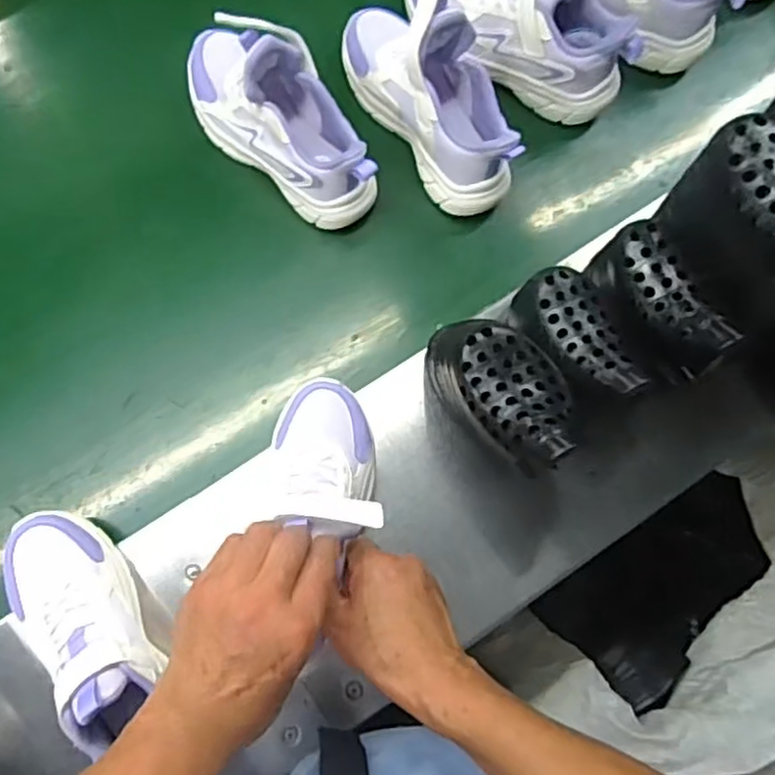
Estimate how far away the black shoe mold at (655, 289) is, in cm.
55.2
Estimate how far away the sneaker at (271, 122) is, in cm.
63.7
